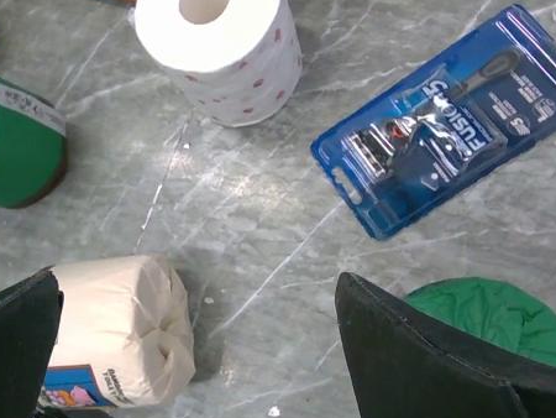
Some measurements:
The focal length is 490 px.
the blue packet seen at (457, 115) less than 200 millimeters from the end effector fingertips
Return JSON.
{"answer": false}
